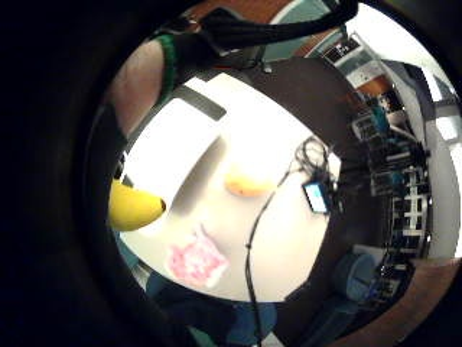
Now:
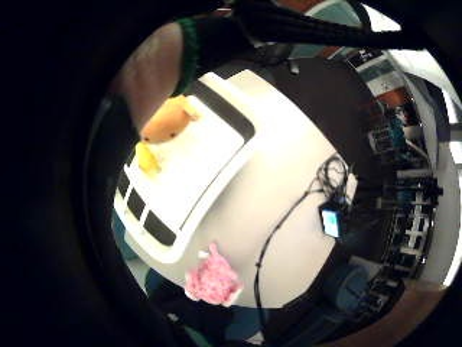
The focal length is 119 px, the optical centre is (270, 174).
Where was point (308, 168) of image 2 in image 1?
[287, 152]
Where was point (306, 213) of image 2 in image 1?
[291, 193]
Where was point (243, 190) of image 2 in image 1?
[220, 174]
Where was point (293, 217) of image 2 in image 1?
[275, 199]
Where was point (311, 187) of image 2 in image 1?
[290, 167]
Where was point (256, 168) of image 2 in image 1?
[231, 154]
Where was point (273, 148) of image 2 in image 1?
[246, 136]
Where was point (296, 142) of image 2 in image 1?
[270, 129]
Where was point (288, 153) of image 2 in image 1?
[261, 139]
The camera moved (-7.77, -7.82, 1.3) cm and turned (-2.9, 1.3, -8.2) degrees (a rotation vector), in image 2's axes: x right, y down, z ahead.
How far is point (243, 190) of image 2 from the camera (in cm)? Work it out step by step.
Same point in image 1: (220, 174)
Lens distortion: small
Without the rotation = (220, 174) rotated by (2.9, -1.3, 8.2) degrees = (218, 161)
Parallax in y = 161 − 190 = -29 px
Pixels from centre = 161 − 174 = -13 px
Depth = (focal length × move down − pixels from centre × move ahead) ÷ parallax = (119 × (-7.82) − (-13) × 1.3) ÷ (-29) = (-930.58 − (-16.9)) ÷ (-29) = -913.68 ÷ (-29) = 31.5 cm
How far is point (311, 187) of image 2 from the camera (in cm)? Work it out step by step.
Same point in image 1: (290, 167)
Lens distortion: small
Without the rotation = (290, 167) rotated by (2.9, -1.3, 8.2) degrees = (289, 164)
Parallax in y = 164 − 187 = -23 px
Pixels from centre = 164 − 174 = -10 px
Depth = (focal length × move down − pixels from centre × move ahead) ÷ parallax = (119 × (-7.82) − (-10) × 1.3) ÷ (-23) = (-930.58 − (-13)) ÷ (-23) = -917.58 ÷ (-23) = 39.9 cm
